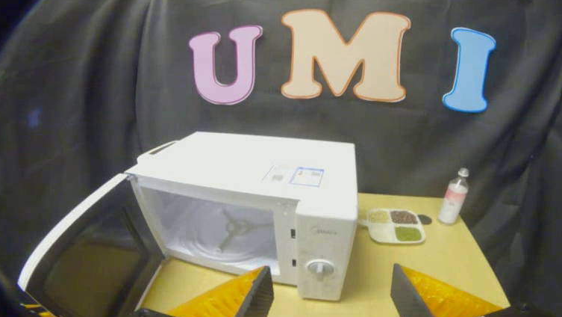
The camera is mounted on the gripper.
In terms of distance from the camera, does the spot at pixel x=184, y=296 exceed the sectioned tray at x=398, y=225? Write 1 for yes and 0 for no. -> 0
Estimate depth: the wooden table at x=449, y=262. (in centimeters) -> Approx. 39.8 cm.
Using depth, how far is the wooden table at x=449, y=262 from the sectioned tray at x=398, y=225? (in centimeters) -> Approx. 18.7 cm.
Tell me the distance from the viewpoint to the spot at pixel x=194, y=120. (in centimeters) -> Approx. 76.9 cm.
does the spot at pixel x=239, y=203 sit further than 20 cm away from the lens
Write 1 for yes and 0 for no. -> 1
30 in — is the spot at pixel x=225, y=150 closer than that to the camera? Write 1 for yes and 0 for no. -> 1
